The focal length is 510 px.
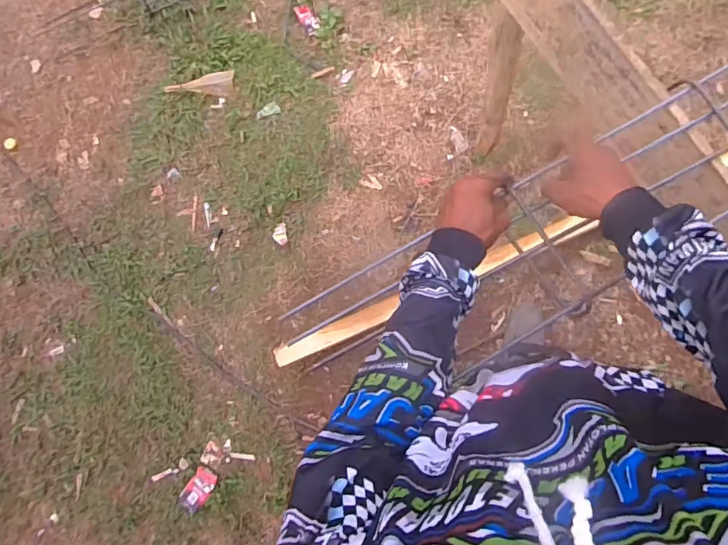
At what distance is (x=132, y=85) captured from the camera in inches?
66.57

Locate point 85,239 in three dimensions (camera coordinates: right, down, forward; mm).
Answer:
(-886, -105, 1617)

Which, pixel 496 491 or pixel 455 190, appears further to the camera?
pixel 455 190

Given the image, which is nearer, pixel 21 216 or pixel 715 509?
pixel 715 509

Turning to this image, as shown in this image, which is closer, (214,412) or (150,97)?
(214,412)

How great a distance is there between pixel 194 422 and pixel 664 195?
4.357 ft

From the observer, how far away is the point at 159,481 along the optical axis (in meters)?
1.48

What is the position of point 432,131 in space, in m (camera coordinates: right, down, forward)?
(0.211, -0.436, 1.567)

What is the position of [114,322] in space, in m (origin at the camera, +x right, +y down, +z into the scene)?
(-0.771, 0.154, 1.570)

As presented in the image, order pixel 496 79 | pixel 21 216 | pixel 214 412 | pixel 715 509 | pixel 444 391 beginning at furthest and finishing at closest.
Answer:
pixel 21 216, pixel 214 412, pixel 496 79, pixel 444 391, pixel 715 509

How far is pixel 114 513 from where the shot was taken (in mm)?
1453

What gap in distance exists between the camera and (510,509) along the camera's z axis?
284 mm

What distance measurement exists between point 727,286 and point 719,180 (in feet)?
0.90

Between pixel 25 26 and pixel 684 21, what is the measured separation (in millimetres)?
2137

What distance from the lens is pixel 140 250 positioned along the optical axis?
160.2 cm

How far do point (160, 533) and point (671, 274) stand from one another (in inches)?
58.87

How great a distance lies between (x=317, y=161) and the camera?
5.202 feet

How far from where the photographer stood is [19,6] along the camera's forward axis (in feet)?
5.78

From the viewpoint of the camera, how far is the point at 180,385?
151.7cm

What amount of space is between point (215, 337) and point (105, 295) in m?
0.40

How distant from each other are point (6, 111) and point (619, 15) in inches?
79.09

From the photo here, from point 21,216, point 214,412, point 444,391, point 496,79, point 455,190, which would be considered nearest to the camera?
point 444,391

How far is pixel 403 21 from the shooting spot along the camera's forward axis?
5.387 ft
